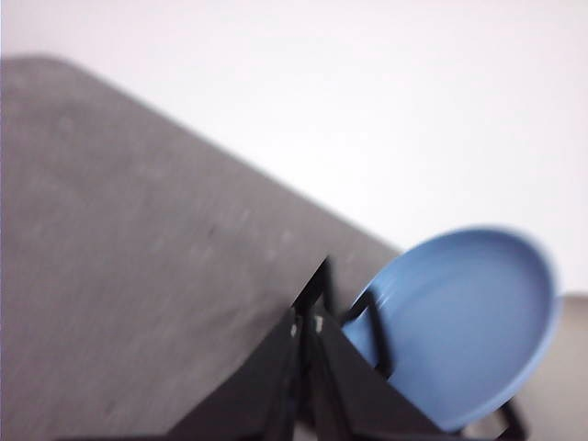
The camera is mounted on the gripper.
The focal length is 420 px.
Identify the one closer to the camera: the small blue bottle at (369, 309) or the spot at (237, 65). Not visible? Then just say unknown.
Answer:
unknown
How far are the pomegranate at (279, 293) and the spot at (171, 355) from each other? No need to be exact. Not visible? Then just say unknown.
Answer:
unknown
At which pixel can you see a blue plate, and how far away, in millimeters? Not visible? Then just say unknown.
Answer:
(459, 322), 351 millimetres
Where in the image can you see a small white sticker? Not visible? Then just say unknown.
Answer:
unknown
